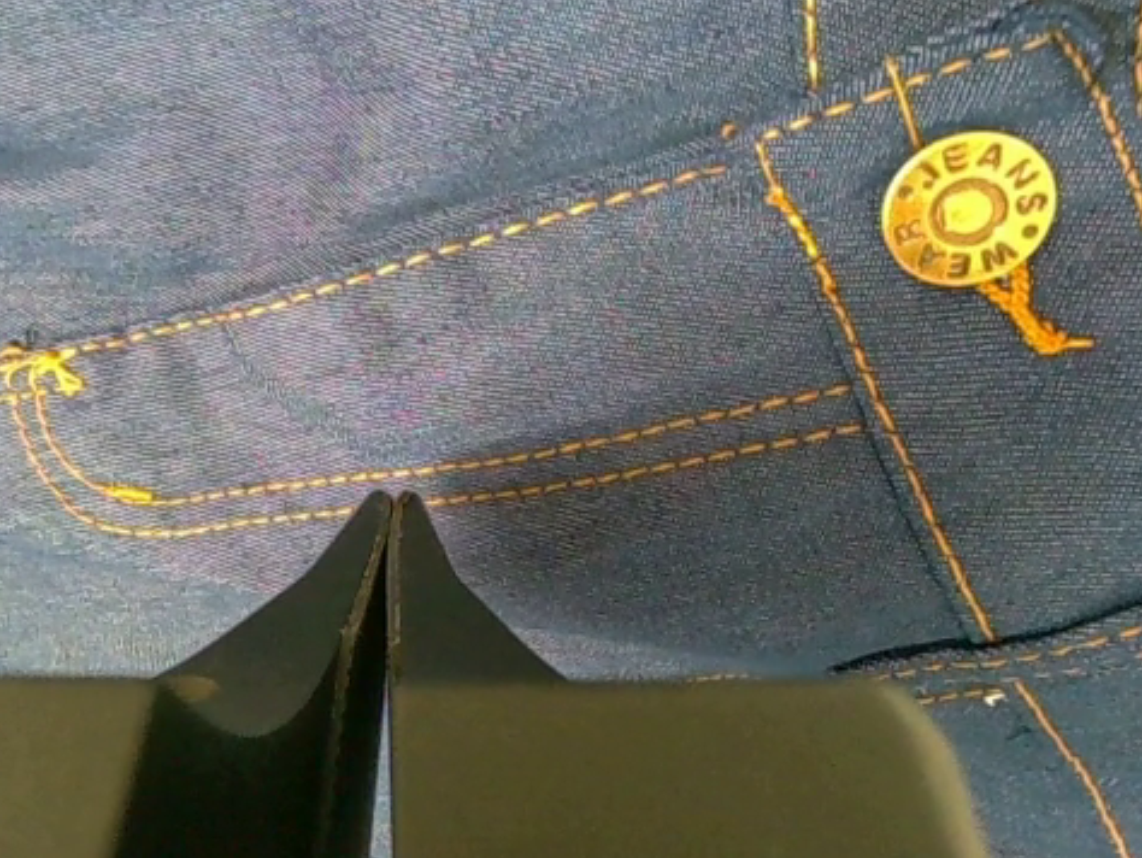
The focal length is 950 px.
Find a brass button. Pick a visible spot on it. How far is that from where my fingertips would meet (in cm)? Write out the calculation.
Where the fingertips would meet: pixel (391, 510), depth ≈ 14.9 cm
Brass button: pixel (969, 213), depth ≈ 12.0 cm
Forward = object depth − fingertip depth = 12.0 − 14.9 = -2.9 cm
Right of the fingertips ≈ 7.5 cm
Down from the fingertips ≈ -4.1 cm
Distance = √(forward² + right² + down²) = √((-2.9)² + 7.5² + (-4.1)²) = 9.0 cm
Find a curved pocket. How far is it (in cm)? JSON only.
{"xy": [456, 391], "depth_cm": 15.6}
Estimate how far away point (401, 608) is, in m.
0.10
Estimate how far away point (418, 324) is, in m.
0.15
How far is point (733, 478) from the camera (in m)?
0.15
